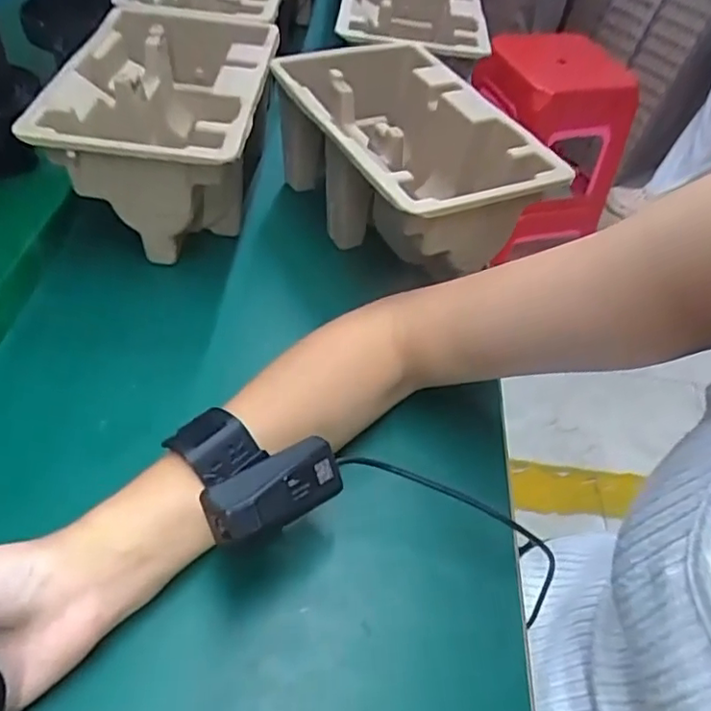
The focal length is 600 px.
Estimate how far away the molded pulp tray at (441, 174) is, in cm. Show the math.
Edges: (284, 172), (574, 172)
Actual size: about 24.0 cm
Apparent size = 574 - 284 = 290 px
Depth = focal length * actual size / apparent size = 600 * 24.0 / 290 = 49.7 cm
